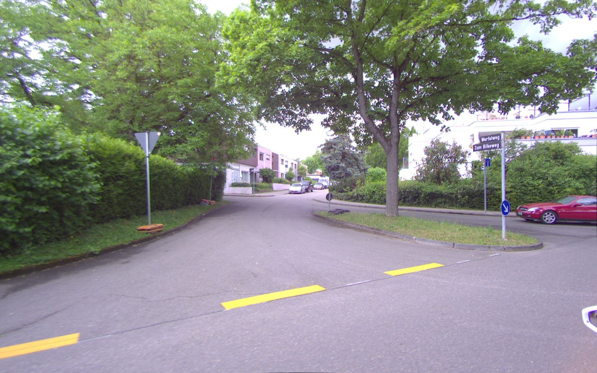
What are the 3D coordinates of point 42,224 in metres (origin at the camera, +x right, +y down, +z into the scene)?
(-5.35, 0.71, 6.33)

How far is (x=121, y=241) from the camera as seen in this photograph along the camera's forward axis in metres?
7.70

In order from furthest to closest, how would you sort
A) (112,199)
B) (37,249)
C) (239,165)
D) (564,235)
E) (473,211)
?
(239,165) > (473,211) > (564,235) > (112,199) > (37,249)

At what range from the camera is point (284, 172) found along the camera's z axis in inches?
2475

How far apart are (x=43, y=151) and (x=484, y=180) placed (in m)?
21.2

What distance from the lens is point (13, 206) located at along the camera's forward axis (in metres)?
5.77

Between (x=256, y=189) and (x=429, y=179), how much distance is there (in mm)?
23626

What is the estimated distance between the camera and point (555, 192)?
58.3 ft

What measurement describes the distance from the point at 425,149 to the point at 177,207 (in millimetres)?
17394

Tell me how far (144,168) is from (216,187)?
13.1 m

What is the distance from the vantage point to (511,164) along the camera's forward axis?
18.4 m

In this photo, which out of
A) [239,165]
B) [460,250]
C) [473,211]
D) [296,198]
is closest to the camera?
[460,250]

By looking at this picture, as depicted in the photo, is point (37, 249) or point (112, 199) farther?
point (112, 199)

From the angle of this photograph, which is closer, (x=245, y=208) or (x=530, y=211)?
(x=530, y=211)

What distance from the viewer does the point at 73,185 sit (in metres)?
6.66

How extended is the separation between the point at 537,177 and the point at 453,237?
13825 mm

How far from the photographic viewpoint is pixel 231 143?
62.6 ft

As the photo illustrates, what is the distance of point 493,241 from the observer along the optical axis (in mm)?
7835

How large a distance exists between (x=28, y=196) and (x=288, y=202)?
17.9 meters

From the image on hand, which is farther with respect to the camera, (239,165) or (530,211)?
(239,165)

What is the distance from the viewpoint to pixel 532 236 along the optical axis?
8.66 metres

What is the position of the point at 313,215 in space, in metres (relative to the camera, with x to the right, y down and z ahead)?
(0.61, 1.24, 14.93)

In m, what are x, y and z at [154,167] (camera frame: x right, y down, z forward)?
(-5.70, -0.80, 11.95)
